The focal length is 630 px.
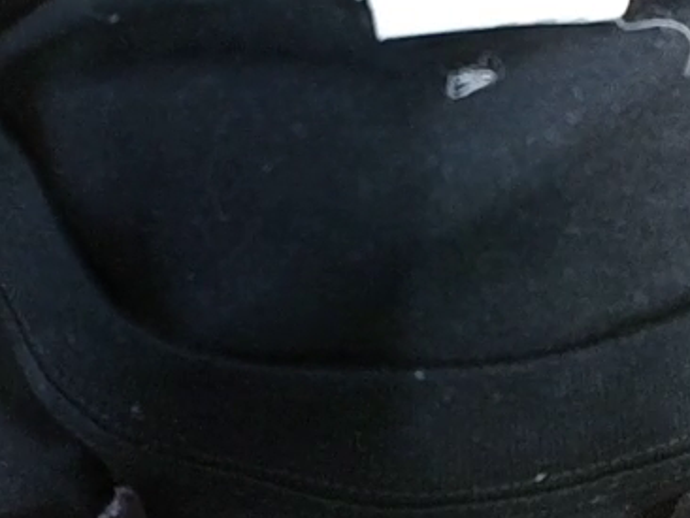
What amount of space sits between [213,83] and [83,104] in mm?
23

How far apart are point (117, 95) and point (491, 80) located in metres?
0.06

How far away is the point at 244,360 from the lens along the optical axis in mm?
96

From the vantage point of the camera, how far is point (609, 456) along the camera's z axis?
89 millimetres

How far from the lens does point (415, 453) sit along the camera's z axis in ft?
0.30

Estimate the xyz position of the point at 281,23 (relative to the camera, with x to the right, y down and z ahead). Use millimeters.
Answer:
(-10, -34, 89)

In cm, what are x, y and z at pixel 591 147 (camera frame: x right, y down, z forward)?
(3.6, -1.6, 8.7)

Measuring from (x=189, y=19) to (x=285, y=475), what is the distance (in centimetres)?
7.1

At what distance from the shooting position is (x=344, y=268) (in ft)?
0.30

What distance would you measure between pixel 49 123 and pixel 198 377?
47 mm

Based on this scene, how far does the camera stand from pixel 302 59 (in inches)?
3.53

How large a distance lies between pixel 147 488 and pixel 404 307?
0.05 meters

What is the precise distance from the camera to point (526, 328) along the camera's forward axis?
0.09 metres

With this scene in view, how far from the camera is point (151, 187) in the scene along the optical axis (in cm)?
9.4

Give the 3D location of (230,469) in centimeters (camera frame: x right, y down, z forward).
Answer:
(-1.8, 3.3, 9.5)

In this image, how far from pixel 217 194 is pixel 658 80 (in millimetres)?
69

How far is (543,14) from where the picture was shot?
0.08 m

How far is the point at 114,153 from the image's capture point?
94mm
